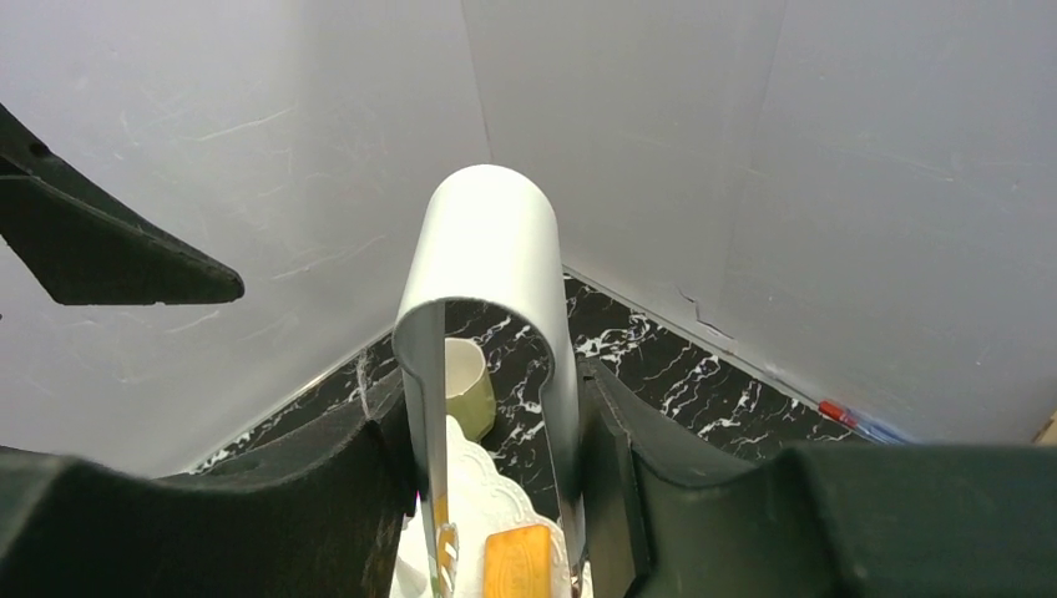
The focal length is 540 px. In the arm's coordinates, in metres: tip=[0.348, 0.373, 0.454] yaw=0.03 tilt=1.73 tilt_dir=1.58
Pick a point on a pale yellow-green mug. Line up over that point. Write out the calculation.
Pale yellow-green mug: at (468, 383)
Going straight down, the gripper lands at: (501, 368)
Error right in the image ≈ -0.096 m
Error up in the image ≈ 0.272 m (as if seen from straight overhead; perspective puts the point's pixel below the landing spot)
Image right, in the arm's axes = (cos(yaw), sin(yaw)) = (cos(0.03), sin(0.03)) = (1.000, 0.030)
Image up, in the arm's axes = (-sin(yaw), cos(yaw)) = (-0.030, 1.000)
Move = error right * image right + error up * image up = -0.096 * (1.000, 0.030) + 0.272 * (-0.030, 1.000) = (-0.104, 0.269) m
Goal = tip + move = (0.348, 0.373) + (-0.104, 0.269) = (0.244, 0.642) m
Length of the move = sqrt((-0.104)^2 + 0.269^2) = 0.288 m
Already lined up (within 0.02 m)? 0.288 >= 0.02, so no
